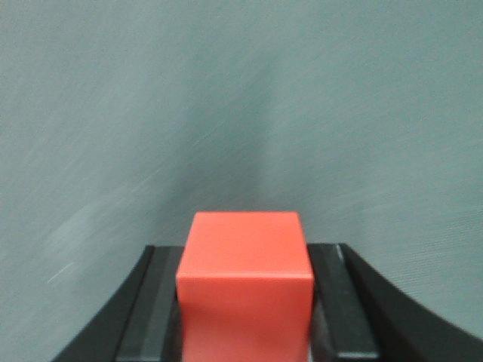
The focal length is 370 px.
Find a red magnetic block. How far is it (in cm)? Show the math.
Position in the image: (245, 277)
Edge pixels: (176, 286), (312, 286)
Apparent size = 312 - 176 = 136 px
Real size ≈ 3.2 cm
Distance from the camera = focal length * real size / apparent size = 370 * 3.2 / 136 = 8.7 cm
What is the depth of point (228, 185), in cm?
23.8
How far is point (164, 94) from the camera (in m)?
0.252
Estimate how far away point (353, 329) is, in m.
0.078
